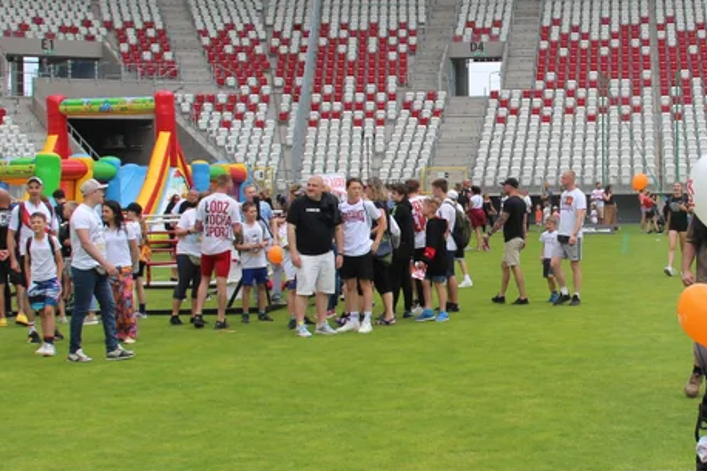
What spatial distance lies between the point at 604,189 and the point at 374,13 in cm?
1377

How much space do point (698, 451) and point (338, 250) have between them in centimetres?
777

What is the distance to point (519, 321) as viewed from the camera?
44.7 feet

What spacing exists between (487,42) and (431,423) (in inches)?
1495

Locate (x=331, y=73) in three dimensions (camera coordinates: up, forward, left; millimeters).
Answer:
(5730, 44414, 739)

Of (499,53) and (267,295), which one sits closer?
(267,295)

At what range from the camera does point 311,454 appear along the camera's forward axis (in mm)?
7156

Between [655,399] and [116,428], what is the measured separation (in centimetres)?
363

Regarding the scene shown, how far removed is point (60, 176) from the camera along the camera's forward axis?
64.5 ft

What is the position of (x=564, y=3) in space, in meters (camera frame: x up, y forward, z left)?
(8.70, 46.08, -7.90)

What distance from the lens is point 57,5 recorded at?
4431 centimetres

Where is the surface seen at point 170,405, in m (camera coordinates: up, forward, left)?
(-1.20, 8.97, 1.27)

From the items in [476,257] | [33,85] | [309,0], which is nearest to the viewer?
[476,257]

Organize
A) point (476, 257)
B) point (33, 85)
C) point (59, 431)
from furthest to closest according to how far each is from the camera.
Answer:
point (33, 85)
point (476, 257)
point (59, 431)

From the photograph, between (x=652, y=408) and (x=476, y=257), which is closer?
(x=652, y=408)

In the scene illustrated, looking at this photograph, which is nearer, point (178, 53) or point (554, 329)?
point (554, 329)

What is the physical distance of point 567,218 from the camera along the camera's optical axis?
15.2m

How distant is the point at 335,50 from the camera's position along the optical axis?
45378 millimetres

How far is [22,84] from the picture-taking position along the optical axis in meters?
40.4

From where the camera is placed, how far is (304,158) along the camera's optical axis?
4071 centimetres

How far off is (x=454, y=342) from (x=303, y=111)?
1224 inches

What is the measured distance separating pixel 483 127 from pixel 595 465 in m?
35.0

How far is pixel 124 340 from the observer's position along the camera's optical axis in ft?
41.5
